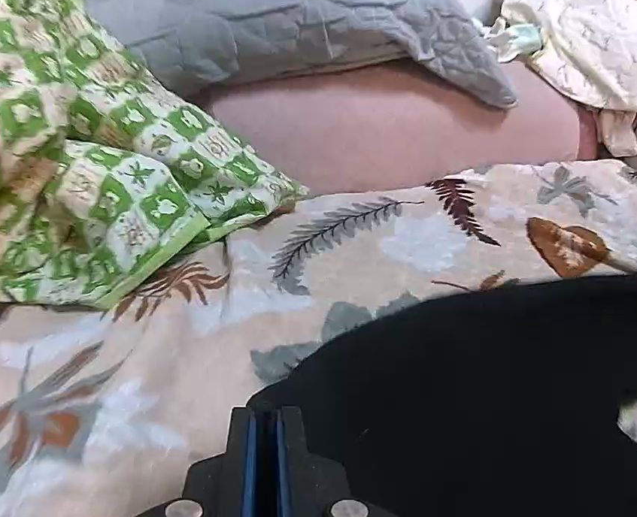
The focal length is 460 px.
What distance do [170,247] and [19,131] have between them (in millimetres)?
168

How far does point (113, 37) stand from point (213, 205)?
0.743 feet

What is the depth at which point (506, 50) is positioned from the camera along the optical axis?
663mm

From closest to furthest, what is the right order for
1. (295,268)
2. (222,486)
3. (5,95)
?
1. (222,486)
2. (5,95)
3. (295,268)

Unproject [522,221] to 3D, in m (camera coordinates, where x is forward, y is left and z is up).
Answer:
(0.504, -0.239, 0.047)

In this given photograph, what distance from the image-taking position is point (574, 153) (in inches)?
28.48

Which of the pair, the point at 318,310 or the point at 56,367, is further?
the point at 318,310

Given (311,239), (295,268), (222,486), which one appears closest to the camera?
(222,486)

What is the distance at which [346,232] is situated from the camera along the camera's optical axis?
1.584 ft

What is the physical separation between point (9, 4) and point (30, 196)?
0.178 metres

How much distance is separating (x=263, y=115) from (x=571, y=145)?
1.779 feet

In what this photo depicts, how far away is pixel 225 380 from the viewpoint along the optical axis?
29.6 cm

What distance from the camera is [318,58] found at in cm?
52.7

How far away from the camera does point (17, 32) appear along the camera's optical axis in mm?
295

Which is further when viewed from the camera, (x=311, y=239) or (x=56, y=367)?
(x=311, y=239)

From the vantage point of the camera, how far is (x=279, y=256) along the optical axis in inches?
17.45

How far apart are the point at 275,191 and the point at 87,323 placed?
0.228 metres

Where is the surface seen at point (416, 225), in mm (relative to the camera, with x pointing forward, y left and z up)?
(501, -107, 37)

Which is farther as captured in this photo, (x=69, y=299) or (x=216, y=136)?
(x=216, y=136)

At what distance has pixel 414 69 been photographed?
23.43 inches

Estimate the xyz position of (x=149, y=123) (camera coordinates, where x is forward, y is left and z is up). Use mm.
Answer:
(414, 160, 134)

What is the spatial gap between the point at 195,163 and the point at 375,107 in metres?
0.273

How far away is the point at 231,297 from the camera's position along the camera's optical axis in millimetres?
369
